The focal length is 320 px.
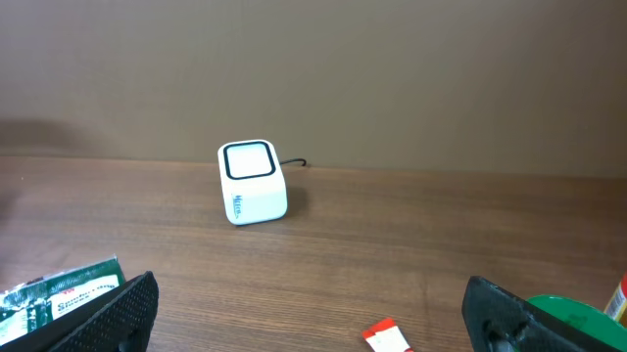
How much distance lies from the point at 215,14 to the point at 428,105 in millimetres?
408

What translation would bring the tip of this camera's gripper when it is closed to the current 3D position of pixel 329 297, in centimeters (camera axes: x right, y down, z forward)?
(2.0, 9.4, 23.8)

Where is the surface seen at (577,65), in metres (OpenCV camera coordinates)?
(0.426, -0.176, 0.502)

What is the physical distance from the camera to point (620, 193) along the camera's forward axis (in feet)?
1.704

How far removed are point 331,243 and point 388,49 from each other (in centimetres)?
34.1

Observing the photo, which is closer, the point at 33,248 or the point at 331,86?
the point at 33,248

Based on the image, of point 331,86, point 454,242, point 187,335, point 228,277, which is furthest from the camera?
point 331,86

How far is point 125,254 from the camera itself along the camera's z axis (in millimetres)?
403

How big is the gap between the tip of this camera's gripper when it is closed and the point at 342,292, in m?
0.263

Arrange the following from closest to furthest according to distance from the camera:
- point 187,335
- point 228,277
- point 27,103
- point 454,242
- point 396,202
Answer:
point 187,335 → point 228,277 → point 454,242 → point 396,202 → point 27,103

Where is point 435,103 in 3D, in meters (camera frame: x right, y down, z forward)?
(0.221, -0.128, 0.560)

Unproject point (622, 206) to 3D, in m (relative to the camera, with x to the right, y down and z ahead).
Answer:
(0.475, 0.048, 0.479)

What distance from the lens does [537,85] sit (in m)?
0.524

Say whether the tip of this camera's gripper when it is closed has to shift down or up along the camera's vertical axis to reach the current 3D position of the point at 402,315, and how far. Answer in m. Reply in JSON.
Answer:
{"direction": "down", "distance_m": 0.103}

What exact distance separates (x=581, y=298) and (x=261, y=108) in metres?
0.537

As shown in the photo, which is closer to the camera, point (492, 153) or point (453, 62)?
point (453, 62)

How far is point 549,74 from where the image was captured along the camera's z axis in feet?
1.686

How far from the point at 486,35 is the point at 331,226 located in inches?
15.43

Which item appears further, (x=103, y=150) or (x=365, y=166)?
(x=103, y=150)

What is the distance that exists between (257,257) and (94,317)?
33.4cm

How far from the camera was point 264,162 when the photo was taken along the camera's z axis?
18.85 inches

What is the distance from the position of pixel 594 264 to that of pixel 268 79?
21.33 inches

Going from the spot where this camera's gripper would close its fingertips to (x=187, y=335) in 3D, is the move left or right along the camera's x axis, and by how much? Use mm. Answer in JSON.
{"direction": "left", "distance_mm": 115}

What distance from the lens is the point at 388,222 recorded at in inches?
18.00

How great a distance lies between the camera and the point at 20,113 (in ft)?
2.292

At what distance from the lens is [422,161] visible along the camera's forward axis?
2.002ft

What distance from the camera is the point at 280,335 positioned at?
0.960ft
